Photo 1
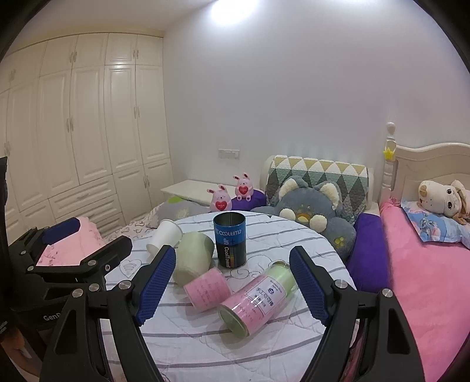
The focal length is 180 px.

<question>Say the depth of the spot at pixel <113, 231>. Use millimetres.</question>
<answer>1696 millimeters</answer>
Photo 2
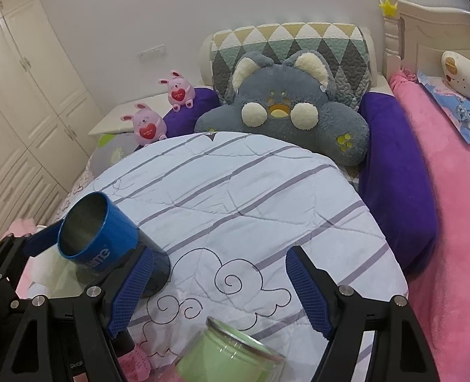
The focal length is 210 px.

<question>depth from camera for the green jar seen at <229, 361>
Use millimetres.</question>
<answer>96 millimeters</answer>
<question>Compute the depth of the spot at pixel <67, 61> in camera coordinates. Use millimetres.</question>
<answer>1175 millimeters</answer>
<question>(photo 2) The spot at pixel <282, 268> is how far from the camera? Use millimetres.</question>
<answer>186 millimeters</answer>
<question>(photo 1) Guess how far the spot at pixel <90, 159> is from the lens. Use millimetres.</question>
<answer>1387 millimeters</answer>
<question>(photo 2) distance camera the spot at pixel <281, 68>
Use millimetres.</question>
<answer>635 millimeters</answer>
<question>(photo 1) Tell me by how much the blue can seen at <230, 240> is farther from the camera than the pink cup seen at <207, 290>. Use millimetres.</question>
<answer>81 millimeters</answer>
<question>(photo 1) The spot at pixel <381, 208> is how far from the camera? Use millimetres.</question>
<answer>846 millimeters</answer>
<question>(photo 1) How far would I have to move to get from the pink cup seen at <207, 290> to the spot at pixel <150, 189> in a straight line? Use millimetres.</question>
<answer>2029 millimeters</answer>
